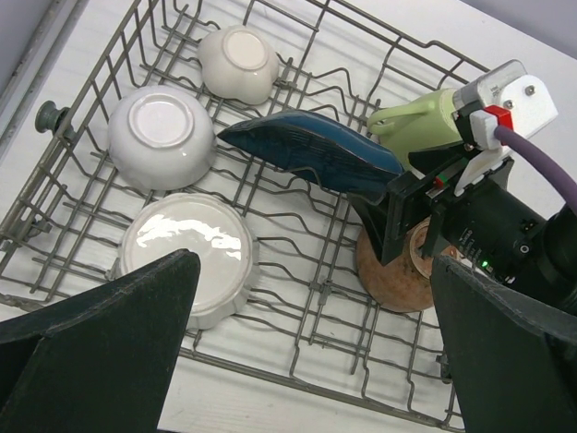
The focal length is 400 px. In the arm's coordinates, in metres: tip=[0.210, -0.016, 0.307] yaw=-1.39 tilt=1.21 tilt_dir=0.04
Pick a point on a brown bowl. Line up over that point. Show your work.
Brown bowl: at (395, 282)
Spot straight below the gripper: (230, 309)
Error right in the image ≈ 0.167 m
Error up in the image ≈ 0.031 m
Image right, in the arm's axes = (cos(yaw), sin(yaw)) = (cos(-1.39), sin(-1.39)) = (0.180, -0.984)
Image up, in the arm's axes = (-sin(yaw), cos(yaw)) = (0.984, 0.180)
Move = error right * image right + error up * image up = 0.167 * (0.180, -0.984) + 0.031 * (0.984, 0.180) = (0.061, -0.159) m
Goal = tip + move = (0.210, -0.016) + (0.061, -0.159) = (0.271, -0.175) m
Distance to move = sqrt(0.061^2 + (-0.159)^2) = 0.170 m
Lined up already (within 0.02 m)? 0.170 >= 0.02, so no
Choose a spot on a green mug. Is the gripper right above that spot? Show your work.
Green mug: at (414, 127)
Spot straight below the gripper: (230, 309)
Error right in the image ≈ 0.189 m
Error up in the image ≈ 0.211 m
Image right, in the arm's axes = (cos(yaw), sin(yaw)) = (cos(-1.39), sin(-1.39)) = (0.180, -0.984)
Image up, in the arm's axes = (-sin(yaw), cos(yaw)) = (0.984, 0.180)
Move = error right * image right + error up * image up = 0.189 * (0.180, -0.984) + 0.211 * (0.984, 0.180) = (0.242, -0.148) m
Goal = tip + move = (0.210, -0.016) + (0.242, -0.148) = (0.452, -0.164) m
Distance to move = sqrt(0.242^2 + (-0.148)^2) = 0.284 m
Lined up (within 0.02 m)? 0.284 >= 0.02, so no
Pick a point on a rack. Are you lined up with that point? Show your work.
Rack: at (313, 338)
Spot straight below the gripper: (230, 309)
Error right in the image ≈ 0.094 m
Error up in the image ≈ -0.026 m
Image right, in the arm's axes = (cos(yaw), sin(yaw)) = (cos(-1.39), sin(-1.39)) = (0.180, -0.984)
Image up, in the arm's axes = (-sin(yaw), cos(yaw)) = (0.984, 0.180)
Move = error right * image right + error up * image up = 0.094 * (0.180, -0.984) + (-0.026) * (0.984, 0.180) = (-0.009, -0.097) m
Goal = tip + move = (0.210, -0.016) + (-0.009, -0.097) = (0.201, -0.113) m
Distance to move = sqrt((-0.009)^2 + (-0.097)^2) = 0.097 m
Lined up (within 0.02 m)? 0.097 >= 0.02, so no
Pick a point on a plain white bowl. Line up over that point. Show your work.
Plain white bowl: at (240, 64)
Spot straight below the gripper: (230, 309)
Error right in the image ≈ -0.013 m, ignoring height (the point only appears right of the landing spot because of the viewpoint)
Error up in the image ≈ 0.267 m
Image right, in the arm's axes = (cos(yaw), sin(yaw)) = (cos(-1.39), sin(-1.39)) = (0.180, -0.984)
Image up, in the arm's axes = (-sin(yaw), cos(yaw)) = (0.984, 0.180)
Move = error right * image right + error up * image up = -0.013 * (0.180, -0.984) + 0.267 * (0.984, 0.180) = (0.260, 0.061) m
Goal = tip + move = (0.210, -0.016) + (0.260, 0.061) = (0.470, 0.045) m
Distance to move = sqrt(0.260^2 + 0.061^2) = 0.267 m
Lined up already (within 0.02 m)? 0.267 >= 0.02, so no
